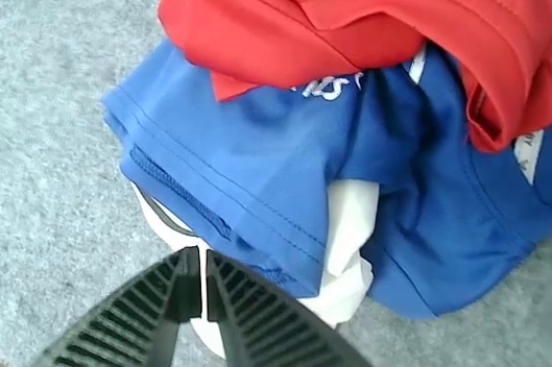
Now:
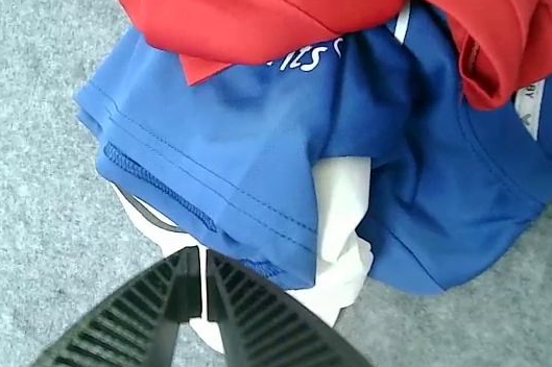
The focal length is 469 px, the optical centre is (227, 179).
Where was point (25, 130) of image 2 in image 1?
[50, 126]
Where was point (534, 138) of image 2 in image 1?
[530, 182]
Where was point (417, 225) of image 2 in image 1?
[416, 252]
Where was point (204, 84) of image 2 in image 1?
[231, 101]
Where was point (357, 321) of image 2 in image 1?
[351, 338]
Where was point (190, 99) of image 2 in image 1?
[217, 113]
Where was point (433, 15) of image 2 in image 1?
[447, 61]
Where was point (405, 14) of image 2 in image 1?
[420, 57]
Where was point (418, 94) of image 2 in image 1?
[427, 131]
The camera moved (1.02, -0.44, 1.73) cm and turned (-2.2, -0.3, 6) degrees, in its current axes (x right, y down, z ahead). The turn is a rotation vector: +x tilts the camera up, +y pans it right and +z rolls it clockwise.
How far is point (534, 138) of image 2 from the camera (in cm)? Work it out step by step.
Match in image 1: (530, 182)
Lens distortion: small
With the camera's turn undone = (530, 182) rotated by (2.2, 0.3, -6) degrees = (532, 132)
Parallax in y = 132 - 138 = -6 px, too small to triangulate
Estimated depth: about 21.6 cm
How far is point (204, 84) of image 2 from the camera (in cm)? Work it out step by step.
Match in image 1: (231, 101)
Lens distortion: small
With the camera's turn undone = (231, 101) rotated by (2.2, 0.3, -6) degrees = (224, 82)
Parallax in x = 224 - 204 = 20 px
Pixels from centre = 224 - 227 = -3 px
Depth = (focal length * move right - pixels from centre * move ahead) / parallax = (469 * 1.02 - (-3) * 1.73) / 20 = (478.38 - (-5.19)) / 20 = 483.57 / 20 = 24.2 cm
